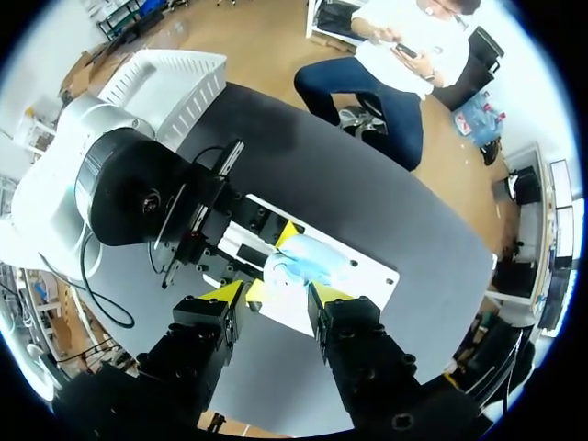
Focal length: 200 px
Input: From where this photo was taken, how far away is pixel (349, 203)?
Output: 308 millimeters.
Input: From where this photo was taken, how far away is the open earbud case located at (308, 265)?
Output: 117 millimeters.
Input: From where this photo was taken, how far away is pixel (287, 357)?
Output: 275 millimeters.
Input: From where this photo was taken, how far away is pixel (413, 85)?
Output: 567 millimeters.
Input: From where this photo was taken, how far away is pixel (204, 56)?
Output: 266 millimeters.
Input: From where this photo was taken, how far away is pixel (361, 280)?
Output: 285 millimeters.
